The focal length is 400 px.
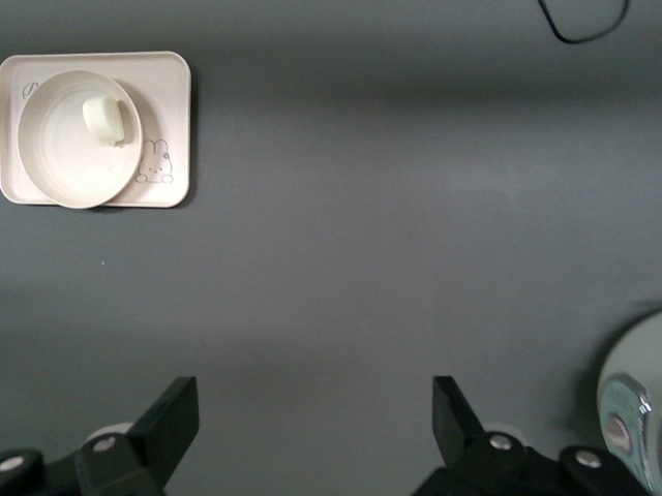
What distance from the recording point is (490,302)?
0.532m

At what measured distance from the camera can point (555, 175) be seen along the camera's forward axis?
0.513 metres

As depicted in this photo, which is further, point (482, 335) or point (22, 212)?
point (22, 212)

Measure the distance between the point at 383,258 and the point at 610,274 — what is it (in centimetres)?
29.2

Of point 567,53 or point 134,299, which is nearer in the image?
point 567,53

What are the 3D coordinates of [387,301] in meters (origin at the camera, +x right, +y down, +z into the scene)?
(0.073, 0.071, 0.550)

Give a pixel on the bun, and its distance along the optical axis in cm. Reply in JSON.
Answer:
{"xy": [106, 120], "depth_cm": 55.1}

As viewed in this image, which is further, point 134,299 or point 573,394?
point 134,299

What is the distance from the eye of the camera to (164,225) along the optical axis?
1.929 feet

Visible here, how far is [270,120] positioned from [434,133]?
22.6 centimetres

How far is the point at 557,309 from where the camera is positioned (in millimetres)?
521

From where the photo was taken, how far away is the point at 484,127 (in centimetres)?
52.2

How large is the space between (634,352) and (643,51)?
0.369 m

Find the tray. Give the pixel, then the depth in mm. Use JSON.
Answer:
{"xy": [171, 93], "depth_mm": 576}

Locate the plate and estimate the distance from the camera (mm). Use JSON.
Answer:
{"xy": [52, 160], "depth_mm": 607}

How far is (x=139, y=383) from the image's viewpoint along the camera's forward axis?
0.606 metres

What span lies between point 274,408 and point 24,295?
1.429ft

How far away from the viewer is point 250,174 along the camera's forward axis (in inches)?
22.30

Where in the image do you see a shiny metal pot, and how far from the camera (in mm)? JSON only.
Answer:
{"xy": [633, 414], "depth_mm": 420}

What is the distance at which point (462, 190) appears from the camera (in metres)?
0.529

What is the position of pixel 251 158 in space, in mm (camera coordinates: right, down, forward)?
(-116, -128, 565)
